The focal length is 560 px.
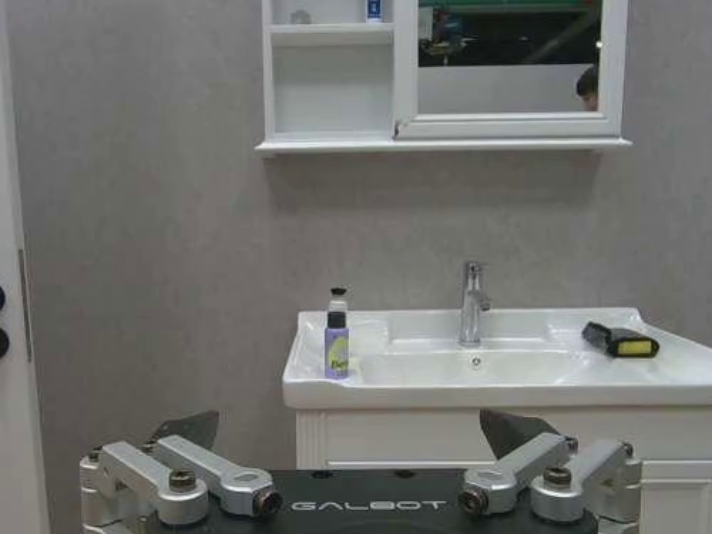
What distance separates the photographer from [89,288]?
1261 millimetres

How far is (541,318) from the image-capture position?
1299 millimetres

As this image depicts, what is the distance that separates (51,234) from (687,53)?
1.485 meters

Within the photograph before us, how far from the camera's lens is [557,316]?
1.300 m

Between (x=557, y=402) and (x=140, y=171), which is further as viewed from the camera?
(x=140, y=171)

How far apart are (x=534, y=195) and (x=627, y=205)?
0.708 ft

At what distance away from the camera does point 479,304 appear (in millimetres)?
1204

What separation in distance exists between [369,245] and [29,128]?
816 mm

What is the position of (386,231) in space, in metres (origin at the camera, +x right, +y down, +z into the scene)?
(0.070, -0.081, 1.284)

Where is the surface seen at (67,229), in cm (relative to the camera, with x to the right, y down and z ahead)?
(-66.7, -8.6, 124.3)

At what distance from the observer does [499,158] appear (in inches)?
50.13

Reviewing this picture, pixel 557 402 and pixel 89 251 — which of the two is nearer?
pixel 557 402

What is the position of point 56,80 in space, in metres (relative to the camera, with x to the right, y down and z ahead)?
(-0.668, -0.417, 1.204)

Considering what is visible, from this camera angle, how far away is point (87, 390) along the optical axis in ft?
4.237

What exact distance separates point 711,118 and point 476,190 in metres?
0.545

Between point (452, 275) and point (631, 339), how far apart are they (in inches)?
15.47

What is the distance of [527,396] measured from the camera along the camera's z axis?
86.2 centimetres

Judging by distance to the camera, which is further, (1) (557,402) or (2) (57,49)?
(2) (57,49)

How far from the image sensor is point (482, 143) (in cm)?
116.4

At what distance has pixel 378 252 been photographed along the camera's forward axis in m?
1.290

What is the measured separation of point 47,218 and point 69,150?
165 mm
